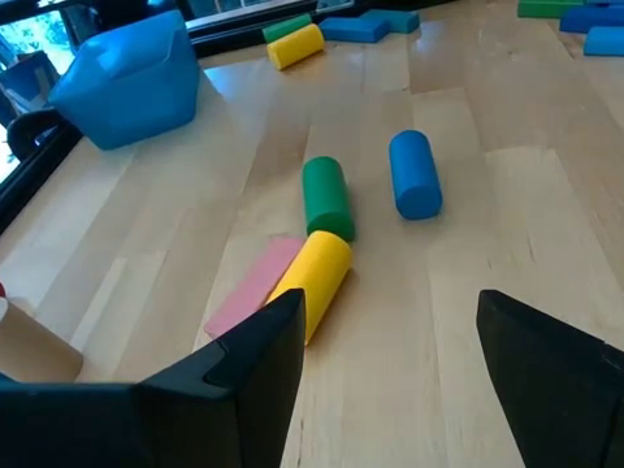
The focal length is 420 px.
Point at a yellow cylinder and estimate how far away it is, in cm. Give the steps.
Location: (320, 265)
Edges: (287, 271), (332, 295)
Size in the image = sqrt((332 - 287)**2 + (295 - 271)**2) = 51 px
True size ~ 2.8 cm
Distance from the camera = focal length * true size / size in the image = 420 * 2.8 / 51 = 23.1 cm
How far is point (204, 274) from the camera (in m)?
0.287
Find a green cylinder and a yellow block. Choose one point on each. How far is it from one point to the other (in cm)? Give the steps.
Green cylinder: at (329, 219), depth ~ 25.8 cm
Yellow block: at (300, 44), depth ~ 47.7 cm
Gap across the image ~ 21.2 cm
Depth gap = 47.7 - 25.8 = 21.9 cm
Straight-line distance = sqrt(gap across the image**2 + depth gap**2) = sqrt(21.2**2 + 21.9**2) = 30.5 cm
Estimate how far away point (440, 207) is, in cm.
26.6
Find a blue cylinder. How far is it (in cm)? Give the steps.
Location: (419, 196)
Edges: (392, 179), (436, 170)
Size in the image = sqrt((436 - 392)**2 + (179 - 170)**2) = 45 px
True size ~ 2.8 cm
Distance from the camera = focal length * true size / size in the image = 420 * 2.8 / 45 = 26.1 cm
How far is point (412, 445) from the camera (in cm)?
18.6
